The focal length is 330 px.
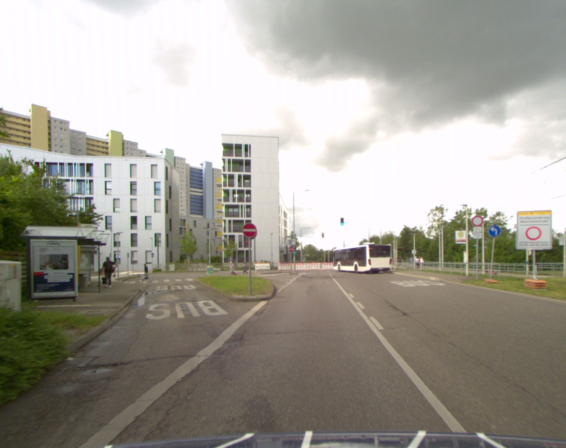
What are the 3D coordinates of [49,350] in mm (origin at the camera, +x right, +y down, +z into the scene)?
(-3601, 1985, 5315)

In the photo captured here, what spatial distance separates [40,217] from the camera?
1628 centimetres

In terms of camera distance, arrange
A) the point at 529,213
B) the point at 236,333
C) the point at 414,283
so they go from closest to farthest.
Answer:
the point at 236,333, the point at 529,213, the point at 414,283

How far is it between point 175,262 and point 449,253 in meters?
47.0

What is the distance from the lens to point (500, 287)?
14.3m

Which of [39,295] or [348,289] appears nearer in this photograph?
[39,295]

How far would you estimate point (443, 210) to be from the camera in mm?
66437

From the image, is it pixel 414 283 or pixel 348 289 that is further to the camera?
pixel 414 283

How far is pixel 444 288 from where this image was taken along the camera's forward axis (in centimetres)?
1528

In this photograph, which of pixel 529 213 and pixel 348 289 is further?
pixel 348 289

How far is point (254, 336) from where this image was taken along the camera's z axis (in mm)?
7306

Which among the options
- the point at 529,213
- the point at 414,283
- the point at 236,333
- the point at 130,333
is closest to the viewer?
the point at 236,333

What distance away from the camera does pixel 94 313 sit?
33.7 feet

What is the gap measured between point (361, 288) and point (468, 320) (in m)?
9.35

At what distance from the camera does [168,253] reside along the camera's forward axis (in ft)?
187

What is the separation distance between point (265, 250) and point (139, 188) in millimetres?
23154

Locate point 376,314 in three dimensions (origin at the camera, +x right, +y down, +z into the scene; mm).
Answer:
(2687, 2586, 9101)

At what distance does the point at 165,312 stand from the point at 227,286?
6.97 meters

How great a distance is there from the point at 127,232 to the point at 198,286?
39208 millimetres

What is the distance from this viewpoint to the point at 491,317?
26.3 feet

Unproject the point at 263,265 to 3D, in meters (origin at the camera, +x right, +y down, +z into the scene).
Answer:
(-2.88, 6.90, 54.11)

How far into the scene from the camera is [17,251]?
13824 millimetres

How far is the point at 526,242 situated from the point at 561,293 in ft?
7.80
